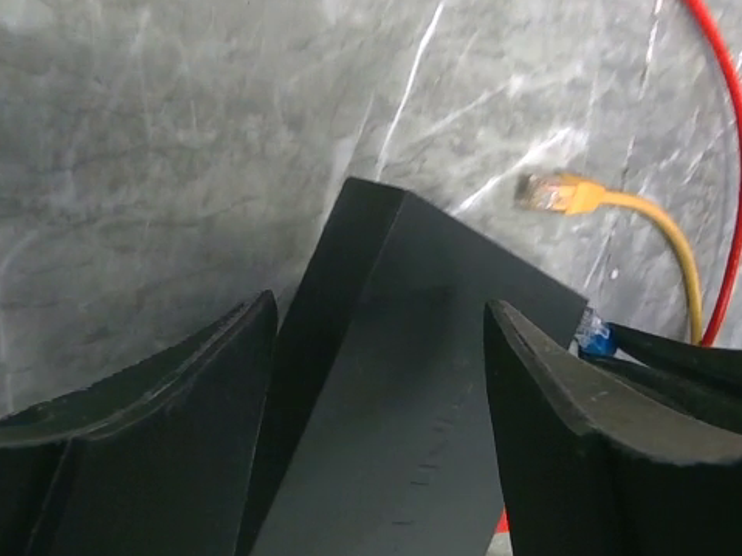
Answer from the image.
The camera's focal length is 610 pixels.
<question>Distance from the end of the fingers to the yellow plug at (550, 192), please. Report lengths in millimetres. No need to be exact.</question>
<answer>92</answer>
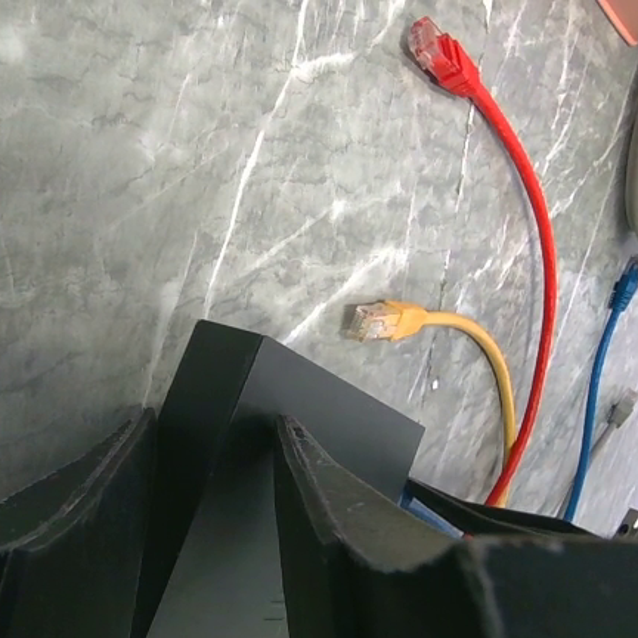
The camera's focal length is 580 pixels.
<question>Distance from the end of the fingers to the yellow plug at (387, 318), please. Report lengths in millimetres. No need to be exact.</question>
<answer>93</answer>
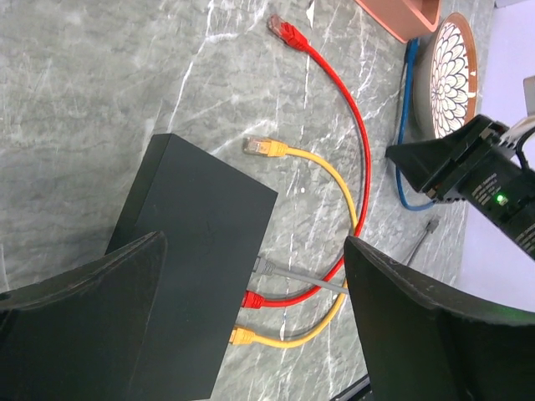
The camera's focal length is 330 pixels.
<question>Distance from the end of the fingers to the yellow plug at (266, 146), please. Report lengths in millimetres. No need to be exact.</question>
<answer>128</answer>
